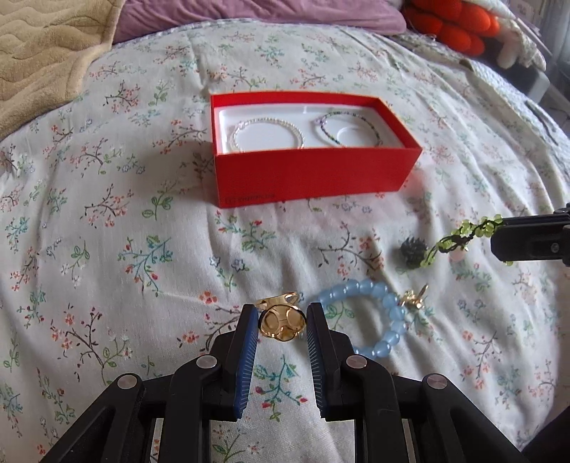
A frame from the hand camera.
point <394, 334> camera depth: 0.168 metres
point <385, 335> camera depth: 0.168 metres
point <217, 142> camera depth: 0.190 metres
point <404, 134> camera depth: 0.221 metres
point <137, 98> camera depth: 0.280 metres
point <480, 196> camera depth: 0.257 metres
